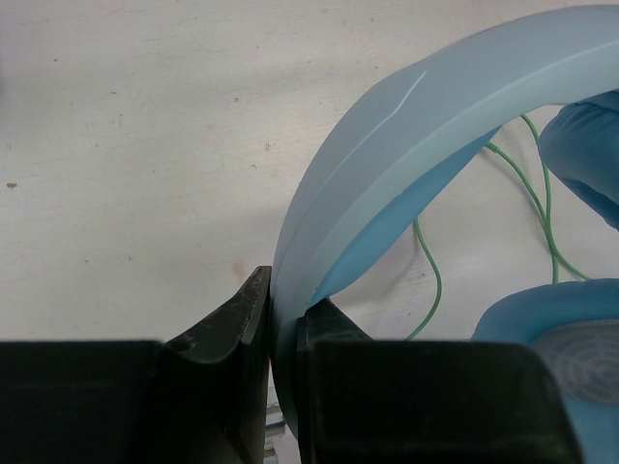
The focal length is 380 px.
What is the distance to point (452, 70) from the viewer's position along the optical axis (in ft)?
0.273

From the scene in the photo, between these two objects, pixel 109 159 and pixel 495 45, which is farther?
pixel 109 159

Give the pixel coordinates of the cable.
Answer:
(439, 283)

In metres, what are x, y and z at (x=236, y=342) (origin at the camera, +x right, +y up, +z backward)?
(-0.013, -0.021, -0.076)

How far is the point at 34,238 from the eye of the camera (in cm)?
29.6

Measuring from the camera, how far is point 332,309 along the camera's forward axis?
9.9 centimetres

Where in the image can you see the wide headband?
(406, 164)

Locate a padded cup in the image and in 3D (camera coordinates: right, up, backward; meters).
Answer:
[565, 333], at (0.119, -0.044, -0.169)

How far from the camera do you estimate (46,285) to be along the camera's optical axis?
0.985 feet

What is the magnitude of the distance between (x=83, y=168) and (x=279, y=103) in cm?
16.4

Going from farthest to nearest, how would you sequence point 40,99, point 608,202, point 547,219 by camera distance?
1. point 547,219
2. point 40,99
3. point 608,202

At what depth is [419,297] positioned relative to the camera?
0.342 metres

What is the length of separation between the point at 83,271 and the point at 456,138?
311 mm

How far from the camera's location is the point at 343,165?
89mm

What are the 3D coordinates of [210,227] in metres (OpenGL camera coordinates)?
(-0.076, 0.007, -0.313)

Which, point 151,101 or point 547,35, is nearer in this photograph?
point 547,35

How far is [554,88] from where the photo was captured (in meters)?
0.073

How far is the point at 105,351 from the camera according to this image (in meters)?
0.035

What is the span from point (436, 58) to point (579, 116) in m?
0.060

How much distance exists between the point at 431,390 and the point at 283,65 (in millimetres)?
318
